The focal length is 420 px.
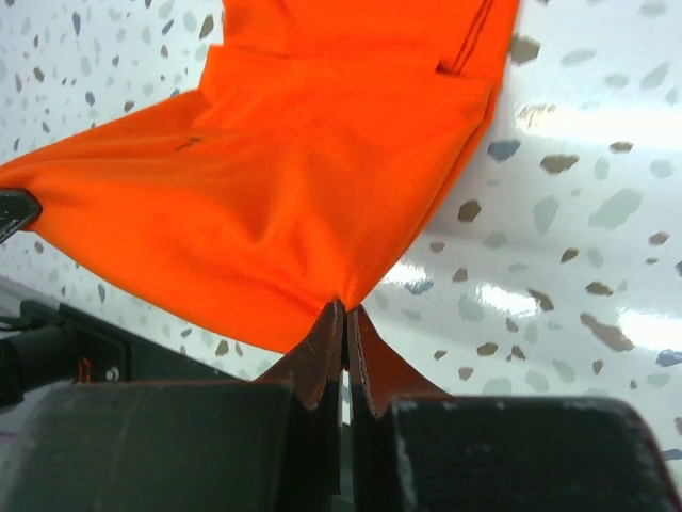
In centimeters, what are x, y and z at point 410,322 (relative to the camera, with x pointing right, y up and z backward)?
(4.3, -4.2, -29.5)

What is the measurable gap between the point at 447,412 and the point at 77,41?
0.528 meters

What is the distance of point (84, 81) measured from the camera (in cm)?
41.8

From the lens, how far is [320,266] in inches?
5.93

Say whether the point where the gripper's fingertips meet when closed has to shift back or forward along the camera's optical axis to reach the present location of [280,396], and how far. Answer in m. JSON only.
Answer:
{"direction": "back", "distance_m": 0.113}

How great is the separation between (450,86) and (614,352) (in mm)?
182

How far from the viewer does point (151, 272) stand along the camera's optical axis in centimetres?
17.7

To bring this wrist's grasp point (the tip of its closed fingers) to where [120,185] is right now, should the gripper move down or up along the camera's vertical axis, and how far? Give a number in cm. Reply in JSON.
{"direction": "up", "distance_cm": 5.4}

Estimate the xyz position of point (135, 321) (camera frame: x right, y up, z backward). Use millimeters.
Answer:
(-223, -61, -434)

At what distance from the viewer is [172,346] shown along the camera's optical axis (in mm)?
413

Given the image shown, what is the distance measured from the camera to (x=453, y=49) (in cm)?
24.7

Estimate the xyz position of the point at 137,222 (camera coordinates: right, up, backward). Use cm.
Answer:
(-9.4, 1.8, -18.5)

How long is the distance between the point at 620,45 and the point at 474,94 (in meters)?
0.076

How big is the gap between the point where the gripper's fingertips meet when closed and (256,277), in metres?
0.038

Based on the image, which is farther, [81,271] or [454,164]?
[81,271]

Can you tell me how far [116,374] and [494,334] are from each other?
391mm

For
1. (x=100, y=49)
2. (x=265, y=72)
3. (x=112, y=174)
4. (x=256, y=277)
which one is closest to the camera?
(x=256, y=277)

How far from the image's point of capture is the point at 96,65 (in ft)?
1.334

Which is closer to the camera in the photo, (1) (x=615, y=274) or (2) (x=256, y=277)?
(2) (x=256, y=277)

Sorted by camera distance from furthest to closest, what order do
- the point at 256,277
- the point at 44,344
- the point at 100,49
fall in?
the point at 44,344
the point at 100,49
the point at 256,277

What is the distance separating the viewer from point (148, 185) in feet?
0.621

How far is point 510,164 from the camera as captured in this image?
0.251m

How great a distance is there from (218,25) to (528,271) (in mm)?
301

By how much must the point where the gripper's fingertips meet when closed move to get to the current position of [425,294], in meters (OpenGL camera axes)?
(0.053, -0.004, -0.138)

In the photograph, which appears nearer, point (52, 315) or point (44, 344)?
point (44, 344)

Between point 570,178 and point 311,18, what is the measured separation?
0.196 m

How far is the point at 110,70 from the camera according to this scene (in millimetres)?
399
